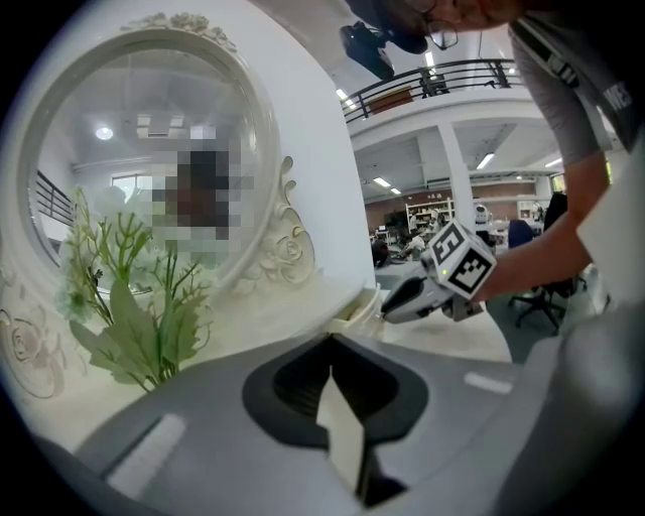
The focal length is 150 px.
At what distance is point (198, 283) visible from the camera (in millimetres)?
133

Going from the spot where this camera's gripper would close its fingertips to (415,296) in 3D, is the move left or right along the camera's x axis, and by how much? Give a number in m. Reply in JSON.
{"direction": "right", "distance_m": 0.138}

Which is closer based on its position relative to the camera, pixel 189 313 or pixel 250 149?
pixel 189 313

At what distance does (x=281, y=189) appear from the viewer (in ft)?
1.050

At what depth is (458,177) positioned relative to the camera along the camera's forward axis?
168.1cm

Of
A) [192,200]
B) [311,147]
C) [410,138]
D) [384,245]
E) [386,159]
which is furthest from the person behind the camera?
[384,245]

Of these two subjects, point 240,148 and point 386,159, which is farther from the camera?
point 386,159

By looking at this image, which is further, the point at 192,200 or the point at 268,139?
the point at 268,139

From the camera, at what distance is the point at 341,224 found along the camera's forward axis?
1.948ft

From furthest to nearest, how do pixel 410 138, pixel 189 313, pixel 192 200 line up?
pixel 410 138 > pixel 192 200 > pixel 189 313

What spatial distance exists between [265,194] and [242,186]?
2.10 inches

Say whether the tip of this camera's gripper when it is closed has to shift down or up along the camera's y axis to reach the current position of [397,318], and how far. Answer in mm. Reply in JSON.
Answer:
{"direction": "down", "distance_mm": 52}

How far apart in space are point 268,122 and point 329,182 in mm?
297

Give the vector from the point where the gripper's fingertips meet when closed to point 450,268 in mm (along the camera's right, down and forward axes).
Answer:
(144, -40, 43)

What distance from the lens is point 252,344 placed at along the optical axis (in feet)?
0.583

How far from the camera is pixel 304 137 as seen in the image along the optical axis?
414 millimetres

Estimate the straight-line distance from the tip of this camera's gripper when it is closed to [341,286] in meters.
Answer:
0.231

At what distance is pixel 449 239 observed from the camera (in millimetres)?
173

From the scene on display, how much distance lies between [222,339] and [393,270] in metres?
3.832

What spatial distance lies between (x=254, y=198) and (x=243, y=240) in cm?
8.7

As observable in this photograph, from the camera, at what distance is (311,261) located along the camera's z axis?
15.29 inches

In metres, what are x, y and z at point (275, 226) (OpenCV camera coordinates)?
(-0.105, -0.067, 0.309)

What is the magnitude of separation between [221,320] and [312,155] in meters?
0.521

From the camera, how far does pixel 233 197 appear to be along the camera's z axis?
10.11 inches

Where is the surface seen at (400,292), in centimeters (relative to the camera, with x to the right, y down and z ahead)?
(13.9, 6.5, 26.1)

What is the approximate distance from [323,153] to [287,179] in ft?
0.929

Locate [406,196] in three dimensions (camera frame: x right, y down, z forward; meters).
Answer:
(2.655, -2.026, 4.435)
